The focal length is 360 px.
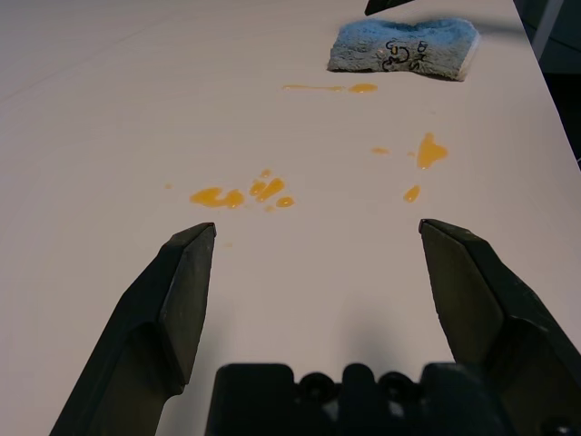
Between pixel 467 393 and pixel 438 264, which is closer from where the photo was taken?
pixel 467 393

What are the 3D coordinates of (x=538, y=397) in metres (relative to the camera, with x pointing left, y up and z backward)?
(-0.050, -0.035, -0.071)

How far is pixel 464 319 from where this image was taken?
94mm

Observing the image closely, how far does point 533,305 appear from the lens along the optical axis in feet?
0.256

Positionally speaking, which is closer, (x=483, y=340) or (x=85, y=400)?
(x=85, y=400)

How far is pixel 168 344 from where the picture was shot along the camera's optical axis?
79 mm

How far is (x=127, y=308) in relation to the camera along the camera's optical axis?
78 millimetres

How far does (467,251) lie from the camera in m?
0.096

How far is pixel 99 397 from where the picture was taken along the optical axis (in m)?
0.061

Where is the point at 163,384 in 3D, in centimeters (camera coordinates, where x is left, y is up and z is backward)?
(3.0, -3.9, -8.5)

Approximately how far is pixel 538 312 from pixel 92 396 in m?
0.089

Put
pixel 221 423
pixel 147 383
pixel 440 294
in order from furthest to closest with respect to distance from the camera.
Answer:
1. pixel 440 294
2. pixel 147 383
3. pixel 221 423

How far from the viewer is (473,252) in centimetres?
9.5

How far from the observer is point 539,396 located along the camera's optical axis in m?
0.071

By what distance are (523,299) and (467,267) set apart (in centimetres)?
1.6

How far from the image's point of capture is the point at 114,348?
0.225 ft

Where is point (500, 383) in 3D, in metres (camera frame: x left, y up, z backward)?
(-0.048, -0.037, -0.081)

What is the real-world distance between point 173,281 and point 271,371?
3.5cm

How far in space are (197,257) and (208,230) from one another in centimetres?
1.4

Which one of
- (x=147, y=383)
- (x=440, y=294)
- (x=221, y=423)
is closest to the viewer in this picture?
(x=221, y=423)

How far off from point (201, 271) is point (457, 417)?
0.252 ft

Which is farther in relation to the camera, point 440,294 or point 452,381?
point 440,294
